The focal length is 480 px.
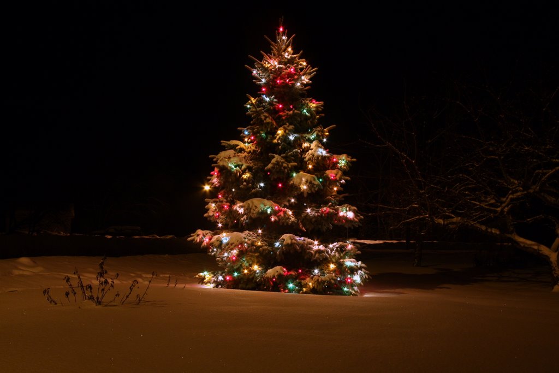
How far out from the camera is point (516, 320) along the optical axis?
720cm

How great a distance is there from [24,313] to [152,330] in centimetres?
217

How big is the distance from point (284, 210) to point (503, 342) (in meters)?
6.42

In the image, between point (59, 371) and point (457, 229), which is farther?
point (457, 229)

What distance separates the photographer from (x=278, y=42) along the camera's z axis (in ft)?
42.1

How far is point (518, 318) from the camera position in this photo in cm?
744

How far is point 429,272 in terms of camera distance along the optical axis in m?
20.9

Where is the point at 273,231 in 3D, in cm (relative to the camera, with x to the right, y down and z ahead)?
(-14, 112, 1190)

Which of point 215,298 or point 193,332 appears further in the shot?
point 215,298

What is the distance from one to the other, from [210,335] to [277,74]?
838cm

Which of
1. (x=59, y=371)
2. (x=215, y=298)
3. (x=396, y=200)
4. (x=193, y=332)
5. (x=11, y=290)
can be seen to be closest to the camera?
(x=59, y=371)

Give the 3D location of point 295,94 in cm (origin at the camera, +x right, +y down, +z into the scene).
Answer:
(42, -240, 1257)

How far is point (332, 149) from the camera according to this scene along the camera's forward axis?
73.7 ft

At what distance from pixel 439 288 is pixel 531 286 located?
3128 millimetres

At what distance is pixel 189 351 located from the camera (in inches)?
191

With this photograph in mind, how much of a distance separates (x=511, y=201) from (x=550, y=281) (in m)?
4.85

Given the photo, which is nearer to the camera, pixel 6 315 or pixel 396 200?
pixel 6 315

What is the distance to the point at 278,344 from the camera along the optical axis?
518 centimetres

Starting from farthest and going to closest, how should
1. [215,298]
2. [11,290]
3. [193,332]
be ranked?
[11,290]
[215,298]
[193,332]

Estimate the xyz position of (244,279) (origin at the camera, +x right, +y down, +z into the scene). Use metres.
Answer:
(-0.83, 2.24, 11.54)

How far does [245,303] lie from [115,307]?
80.5 inches

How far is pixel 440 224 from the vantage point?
558 inches

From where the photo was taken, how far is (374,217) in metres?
40.3
